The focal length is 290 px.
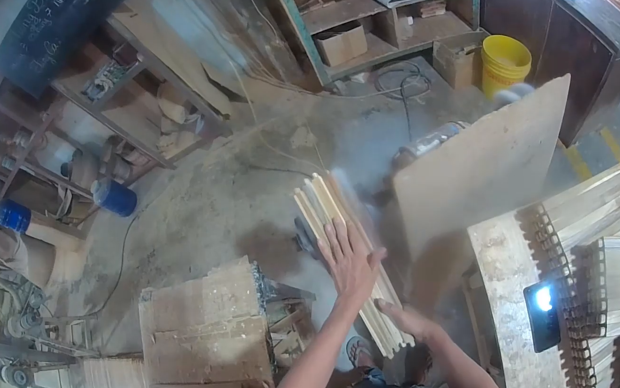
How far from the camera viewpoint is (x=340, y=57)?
70.20 inches

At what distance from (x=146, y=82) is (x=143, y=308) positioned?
1.731 meters

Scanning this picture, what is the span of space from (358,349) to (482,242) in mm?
956

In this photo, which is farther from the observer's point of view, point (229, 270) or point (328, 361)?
point (229, 270)

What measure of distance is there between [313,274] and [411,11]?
1.985m

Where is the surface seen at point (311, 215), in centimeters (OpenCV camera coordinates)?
(0.4, 4.7, 64.0)

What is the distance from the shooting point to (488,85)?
1504 millimetres

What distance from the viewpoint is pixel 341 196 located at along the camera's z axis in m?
0.664

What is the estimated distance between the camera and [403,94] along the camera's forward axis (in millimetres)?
1875

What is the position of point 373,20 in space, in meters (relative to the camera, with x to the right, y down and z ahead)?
(0.435, -1.186, 1.696)

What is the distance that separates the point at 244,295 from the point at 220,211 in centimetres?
120.9

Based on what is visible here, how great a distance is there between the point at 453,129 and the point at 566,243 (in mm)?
398

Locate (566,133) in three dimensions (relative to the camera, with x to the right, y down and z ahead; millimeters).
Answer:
(1604, -424, 1266)

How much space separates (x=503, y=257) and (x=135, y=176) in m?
2.790

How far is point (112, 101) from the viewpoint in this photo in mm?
1637

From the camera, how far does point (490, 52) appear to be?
139.1cm

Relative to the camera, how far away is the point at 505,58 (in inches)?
55.02

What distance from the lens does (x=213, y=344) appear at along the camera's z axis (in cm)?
80.6

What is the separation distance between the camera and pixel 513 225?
581 millimetres
